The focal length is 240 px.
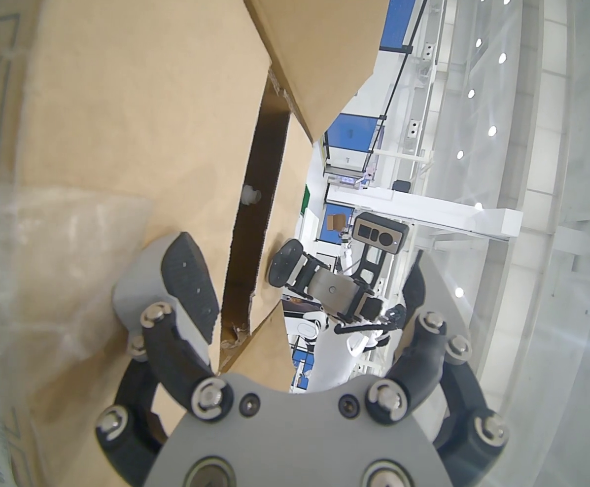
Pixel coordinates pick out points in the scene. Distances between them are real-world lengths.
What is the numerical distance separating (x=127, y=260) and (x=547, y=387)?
5488mm

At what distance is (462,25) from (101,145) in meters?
7.886

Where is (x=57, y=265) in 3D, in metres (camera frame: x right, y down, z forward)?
(-0.068, 0.006, 0.065)

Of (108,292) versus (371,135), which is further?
(371,135)

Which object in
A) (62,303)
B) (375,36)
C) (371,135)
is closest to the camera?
(62,303)

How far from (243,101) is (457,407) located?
0.555 feet

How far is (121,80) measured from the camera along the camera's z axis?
69mm

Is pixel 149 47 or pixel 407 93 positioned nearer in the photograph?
pixel 149 47

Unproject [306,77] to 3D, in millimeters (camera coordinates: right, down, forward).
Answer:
(9, -139, 191)

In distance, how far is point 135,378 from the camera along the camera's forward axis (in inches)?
2.97

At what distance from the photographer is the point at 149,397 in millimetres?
75

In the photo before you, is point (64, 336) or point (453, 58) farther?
point (453, 58)

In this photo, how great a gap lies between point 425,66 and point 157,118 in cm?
711.8

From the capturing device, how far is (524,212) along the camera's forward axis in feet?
12.719

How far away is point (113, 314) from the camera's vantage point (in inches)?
3.34

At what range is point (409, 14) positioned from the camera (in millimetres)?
1861

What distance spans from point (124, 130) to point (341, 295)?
0.796ft

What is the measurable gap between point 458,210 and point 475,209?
0.987ft

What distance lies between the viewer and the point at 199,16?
0.289ft

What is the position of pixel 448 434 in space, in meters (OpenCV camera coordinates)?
(0.044, 0.055, 0.063)

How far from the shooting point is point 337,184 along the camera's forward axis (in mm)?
6224

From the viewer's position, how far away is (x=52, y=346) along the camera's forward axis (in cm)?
6.7

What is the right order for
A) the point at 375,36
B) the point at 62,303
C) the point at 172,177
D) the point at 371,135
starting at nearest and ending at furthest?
1. the point at 62,303
2. the point at 172,177
3. the point at 375,36
4. the point at 371,135
